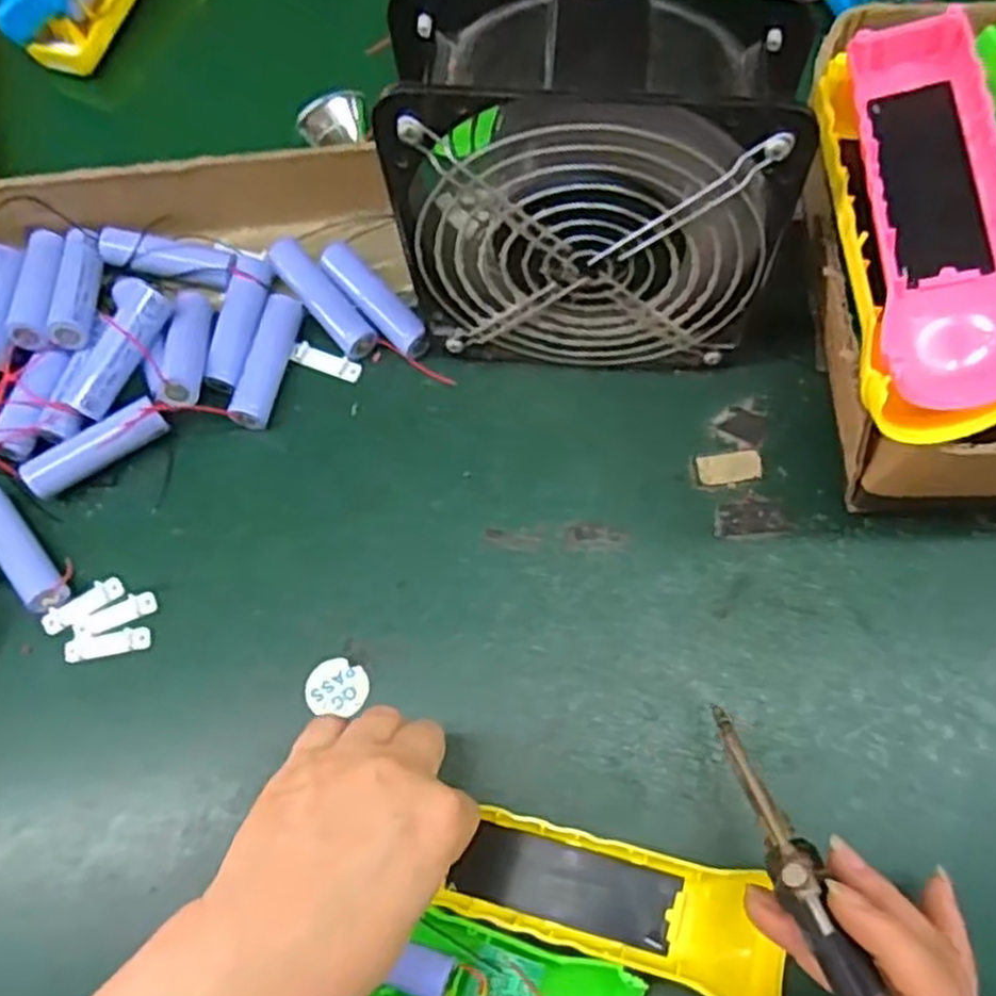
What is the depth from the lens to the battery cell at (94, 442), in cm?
38.0
